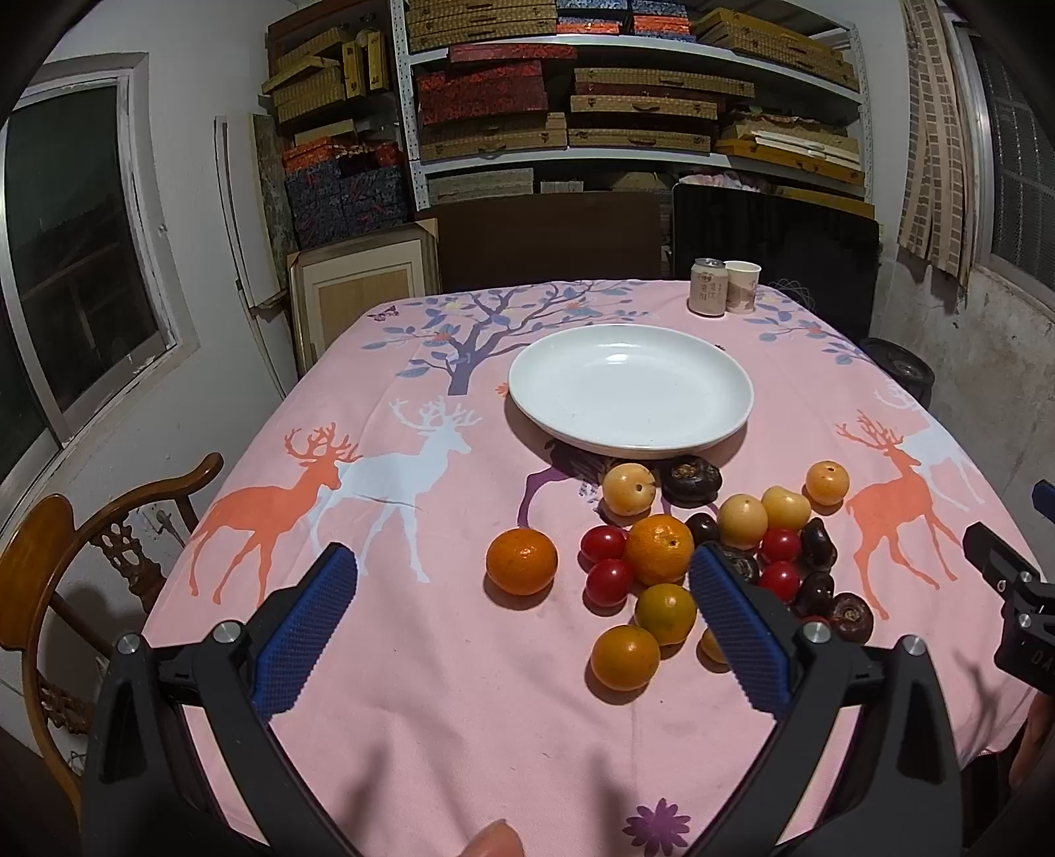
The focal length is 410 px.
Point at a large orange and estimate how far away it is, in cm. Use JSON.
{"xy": [521, 558], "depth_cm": 24.0}
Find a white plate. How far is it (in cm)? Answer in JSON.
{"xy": [624, 391], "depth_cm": 43.1}
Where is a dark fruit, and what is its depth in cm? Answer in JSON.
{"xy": [690, 480], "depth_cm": 29.9}
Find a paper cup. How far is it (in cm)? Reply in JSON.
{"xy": [742, 272], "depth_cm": 56.9}
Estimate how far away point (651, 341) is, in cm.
49.4
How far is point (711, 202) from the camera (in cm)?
114.2
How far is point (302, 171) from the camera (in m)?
1.268
